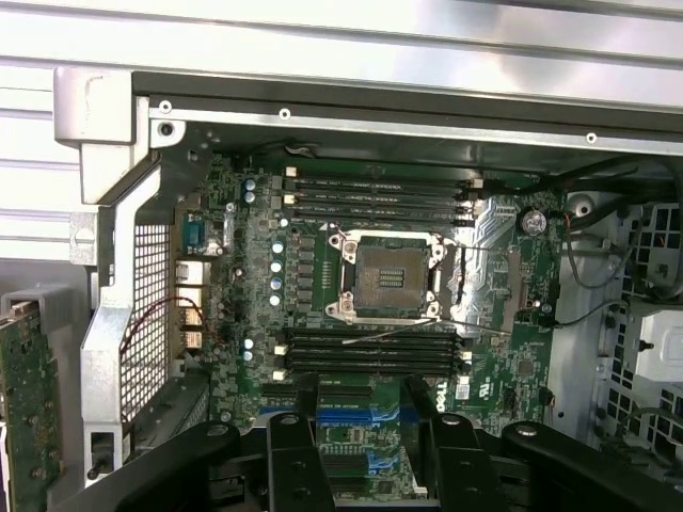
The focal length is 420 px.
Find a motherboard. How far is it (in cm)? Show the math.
Location: (354, 276)
Edge pixels: (179, 319), (551, 341)
Apparent size = √((551 − 179)² + (341 − 319)²) = 373 px
True size ≈ 30.4 cm
Distance from the camera = focal length × true size / apparent size = 420 × 30.4 / 373 = 34.2 cm
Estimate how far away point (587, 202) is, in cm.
35.9
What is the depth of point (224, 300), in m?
0.329
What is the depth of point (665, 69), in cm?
35.8
